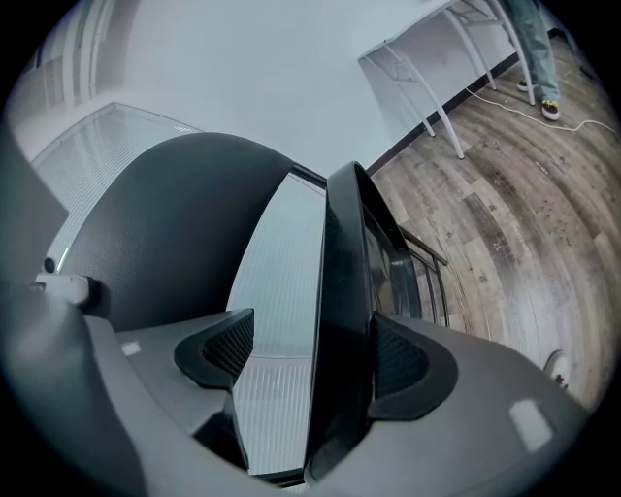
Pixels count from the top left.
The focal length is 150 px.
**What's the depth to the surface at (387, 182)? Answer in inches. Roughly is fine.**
I'd estimate 39 inches.

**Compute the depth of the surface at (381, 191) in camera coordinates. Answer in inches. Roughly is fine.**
Roughly 40 inches.

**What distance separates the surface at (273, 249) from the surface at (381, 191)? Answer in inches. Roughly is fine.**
Somewhere around 35 inches.

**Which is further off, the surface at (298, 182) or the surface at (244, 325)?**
The surface at (298, 182) is more distant.

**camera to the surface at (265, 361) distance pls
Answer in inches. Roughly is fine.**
The surface at (265, 361) sits about 18 inches away.

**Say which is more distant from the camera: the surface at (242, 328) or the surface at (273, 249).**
The more distant is the surface at (273, 249).

